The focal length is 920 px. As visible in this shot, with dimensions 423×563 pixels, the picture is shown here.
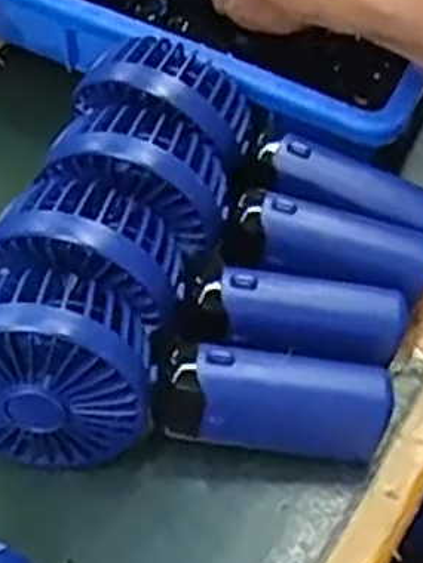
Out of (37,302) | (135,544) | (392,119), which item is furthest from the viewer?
(392,119)

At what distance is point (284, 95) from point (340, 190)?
0.177 feet

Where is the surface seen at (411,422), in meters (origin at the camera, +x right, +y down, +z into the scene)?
(0.088, 0.062, 0.418)

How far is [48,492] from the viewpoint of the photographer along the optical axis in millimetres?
408

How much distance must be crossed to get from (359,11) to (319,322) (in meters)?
0.139

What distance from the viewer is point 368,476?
0.405 meters

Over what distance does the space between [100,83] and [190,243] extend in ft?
0.285

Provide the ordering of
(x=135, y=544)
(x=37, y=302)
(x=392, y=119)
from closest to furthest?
(x=37, y=302) < (x=135, y=544) < (x=392, y=119)

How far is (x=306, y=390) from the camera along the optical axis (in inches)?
14.75

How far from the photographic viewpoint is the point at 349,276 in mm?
409

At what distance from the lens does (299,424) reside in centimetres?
38.4

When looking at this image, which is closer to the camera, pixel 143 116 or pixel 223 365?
pixel 223 365

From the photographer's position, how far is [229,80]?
1.452 feet

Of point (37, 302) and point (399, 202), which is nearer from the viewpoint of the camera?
point (37, 302)

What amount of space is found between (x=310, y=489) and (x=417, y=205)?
0.447ft

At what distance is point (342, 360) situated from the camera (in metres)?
0.395

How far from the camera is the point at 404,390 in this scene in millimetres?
426

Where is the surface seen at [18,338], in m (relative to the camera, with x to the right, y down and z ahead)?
(-0.073, 0.022, 0.352)

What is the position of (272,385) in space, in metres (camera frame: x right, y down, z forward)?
(0.024, 0.041, 0.373)

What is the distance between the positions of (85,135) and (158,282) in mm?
75

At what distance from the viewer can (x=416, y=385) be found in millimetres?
426

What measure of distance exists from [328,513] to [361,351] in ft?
0.223
